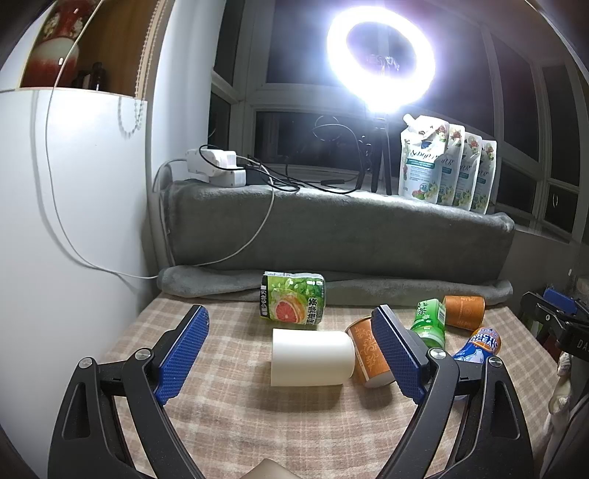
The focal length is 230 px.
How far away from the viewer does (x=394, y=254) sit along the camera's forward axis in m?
0.417

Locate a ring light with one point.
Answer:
[381, 61]

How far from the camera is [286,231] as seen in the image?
1.363 feet

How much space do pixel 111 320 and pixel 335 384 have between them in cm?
38.8

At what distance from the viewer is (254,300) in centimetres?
40.7

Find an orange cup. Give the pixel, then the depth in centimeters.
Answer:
(368, 354), 24.7 centimeters

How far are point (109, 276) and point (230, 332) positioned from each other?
24.3 cm

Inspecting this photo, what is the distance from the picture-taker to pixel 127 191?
0.342 meters

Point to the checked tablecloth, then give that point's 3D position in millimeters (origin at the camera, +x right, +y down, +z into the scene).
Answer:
[258, 424], at (-36, 198, 192)

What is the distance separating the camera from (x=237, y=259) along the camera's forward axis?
44.3cm

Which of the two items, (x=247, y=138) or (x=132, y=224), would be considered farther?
(x=247, y=138)

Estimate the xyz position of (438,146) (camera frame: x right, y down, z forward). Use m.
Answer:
(0.362, -0.243, 0.431)

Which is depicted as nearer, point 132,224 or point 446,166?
point 132,224

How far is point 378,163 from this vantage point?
43.5cm

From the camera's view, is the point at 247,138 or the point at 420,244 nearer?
the point at 420,244

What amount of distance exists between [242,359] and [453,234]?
463 mm

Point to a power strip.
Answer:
[215, 168]

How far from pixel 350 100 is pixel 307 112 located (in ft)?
0.737

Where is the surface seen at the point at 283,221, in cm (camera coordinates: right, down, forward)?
(-1.2, -4.3, 40.9)

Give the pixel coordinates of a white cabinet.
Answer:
[52, 222]

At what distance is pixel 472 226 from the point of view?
380 mm

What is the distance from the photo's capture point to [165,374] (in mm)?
63

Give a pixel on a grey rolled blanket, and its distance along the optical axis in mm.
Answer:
[331,236], 413 mm
